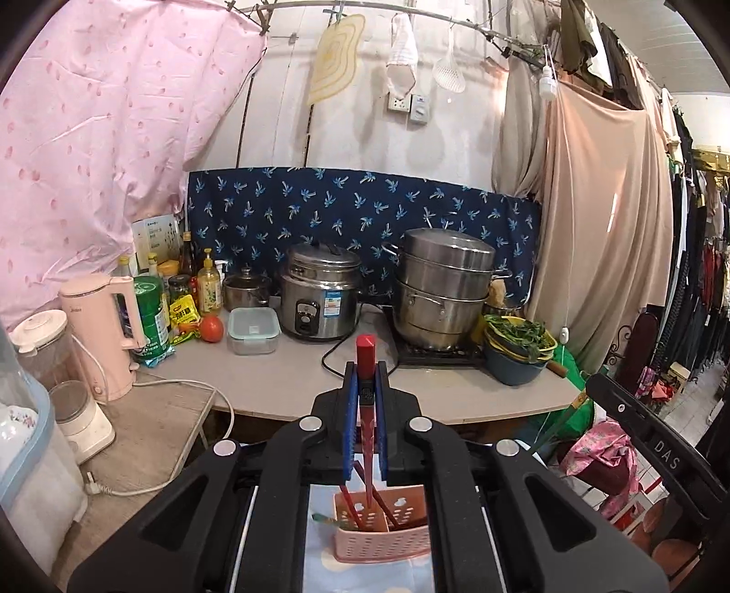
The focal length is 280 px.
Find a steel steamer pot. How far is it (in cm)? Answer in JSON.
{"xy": [445, 273], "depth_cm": 69.5}
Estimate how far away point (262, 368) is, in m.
0.665
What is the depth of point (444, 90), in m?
0.935
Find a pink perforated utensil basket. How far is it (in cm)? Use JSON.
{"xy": [409, 503], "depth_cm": 31.0}
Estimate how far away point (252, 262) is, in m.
1.044
